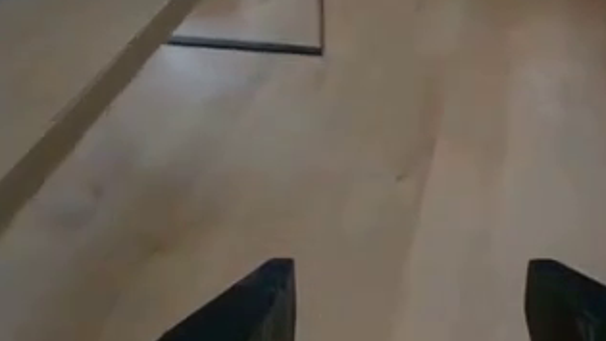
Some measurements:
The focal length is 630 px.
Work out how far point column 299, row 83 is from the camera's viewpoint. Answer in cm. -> 46.1
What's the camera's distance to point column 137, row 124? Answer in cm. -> 43.0
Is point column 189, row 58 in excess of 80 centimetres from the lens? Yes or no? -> no
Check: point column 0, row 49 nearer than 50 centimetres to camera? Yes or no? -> yes
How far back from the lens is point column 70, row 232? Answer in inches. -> 13.7
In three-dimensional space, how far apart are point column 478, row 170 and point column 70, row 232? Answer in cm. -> 23.7
